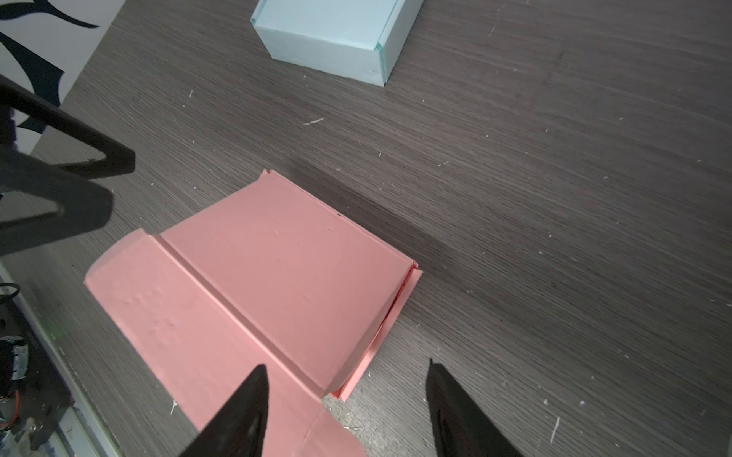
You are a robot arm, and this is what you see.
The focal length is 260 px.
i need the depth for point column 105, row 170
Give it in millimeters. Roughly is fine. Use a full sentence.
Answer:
The scene depth at point column 105, row 170 is 175 millimetres.
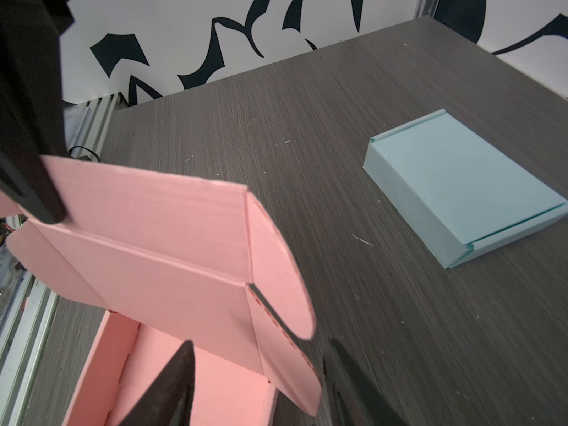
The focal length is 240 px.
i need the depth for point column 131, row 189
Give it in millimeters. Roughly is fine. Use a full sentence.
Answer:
The scene depth at point column 131, row 189 is 83 millimetres.
